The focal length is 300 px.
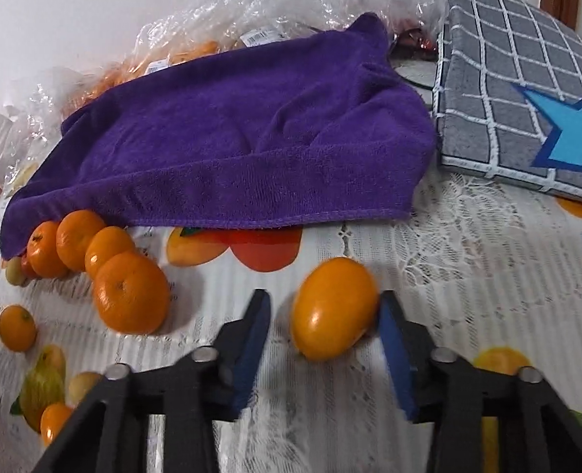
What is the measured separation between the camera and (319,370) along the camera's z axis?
114 mm

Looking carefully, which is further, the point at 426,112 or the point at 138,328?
the point at 426,112

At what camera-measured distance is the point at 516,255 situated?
12.1 cm

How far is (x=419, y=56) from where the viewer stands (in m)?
0.275

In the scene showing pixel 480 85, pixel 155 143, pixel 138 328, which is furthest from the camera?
pixel 155 143

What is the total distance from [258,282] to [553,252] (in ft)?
0.520

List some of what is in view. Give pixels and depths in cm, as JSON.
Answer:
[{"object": "counter", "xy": [488, 280], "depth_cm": 11.9}, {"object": "grey checked mat", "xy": [537, 95], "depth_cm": 16.3}, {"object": "orange", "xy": [335, 307], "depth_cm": 10.4}]

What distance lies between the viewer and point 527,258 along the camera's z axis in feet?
0.389

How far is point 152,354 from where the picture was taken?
13.1 centimetres

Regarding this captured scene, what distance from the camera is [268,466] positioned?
0.092 meters

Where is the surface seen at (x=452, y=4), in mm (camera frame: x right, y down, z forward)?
(158, -237, 203)

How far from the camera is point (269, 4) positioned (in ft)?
0.961

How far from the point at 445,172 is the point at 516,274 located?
0.076 meters

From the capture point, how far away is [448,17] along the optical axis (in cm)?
20.6

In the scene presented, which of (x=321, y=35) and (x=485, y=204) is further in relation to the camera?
(x=321, y=35)

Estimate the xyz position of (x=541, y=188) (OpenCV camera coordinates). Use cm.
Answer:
(15.0, -2.7, 13.2)

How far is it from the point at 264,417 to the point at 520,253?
145 mm

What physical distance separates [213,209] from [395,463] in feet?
0.485
